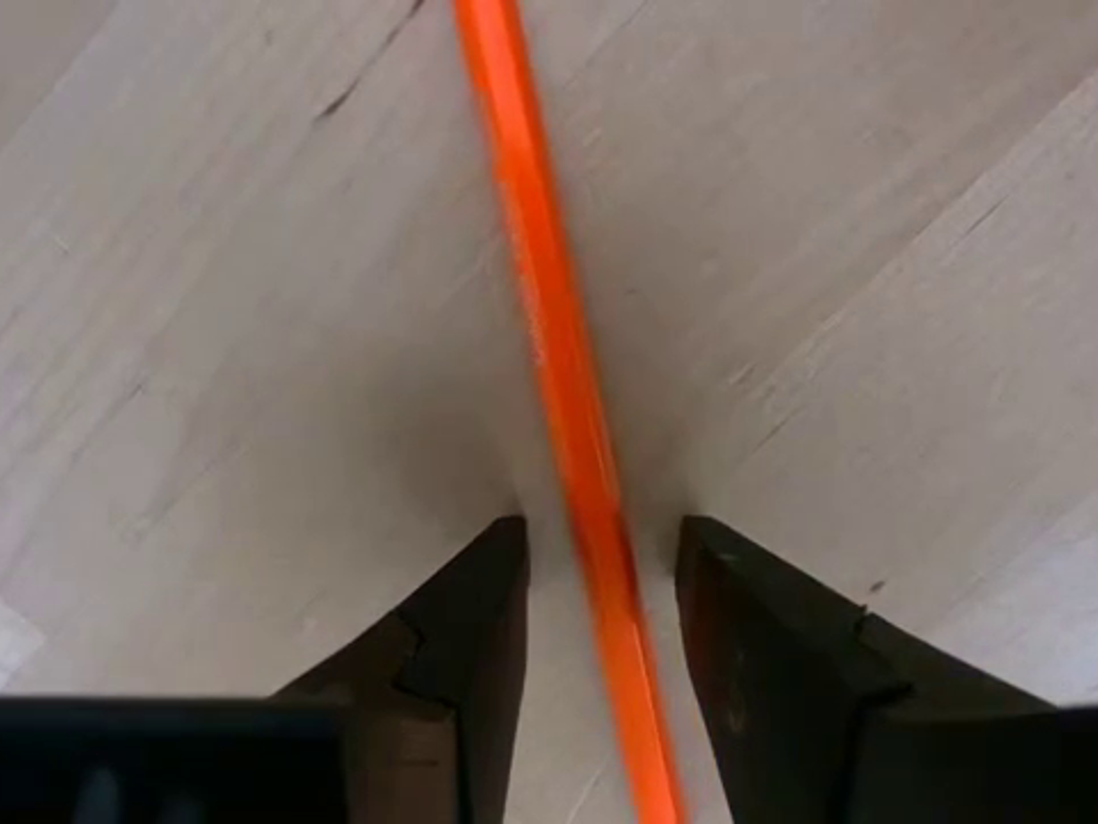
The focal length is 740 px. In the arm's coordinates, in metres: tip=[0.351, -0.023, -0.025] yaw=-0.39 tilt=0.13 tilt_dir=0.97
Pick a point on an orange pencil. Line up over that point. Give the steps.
Orange pencil: pixel (557, 392)
Going straight down, the gripper lands at: (585, 548)
Gap right in the picture ~ -0.006 m
Gap up in the picture ~ 0.027 m
Picture right, in the arm's axes = (cos(yaw), sin(yaw)) = (cos(-0.39), sin(-0.39)) = (0.925, -0.380)
Picture up, in the arm's axes = (-sin(yaw), cos(yaw)) = (0.380, 0.925)
Move = gap right * picture right + gap up * picture up = -0.006 * (0.925, -0.380) + 0.027 * (0.380, 0.925) = (0.005, 0.027) m
Goal = tip + move = (0.351, -0.023) + (0.005, 0.027) = (0.356, 0.004) m
Distance to move = sqrt(0.005**2 + 0.027**2) = 0.027 m
Lined up already (within 0.02 m)? 0.027 >= 0.02, so no
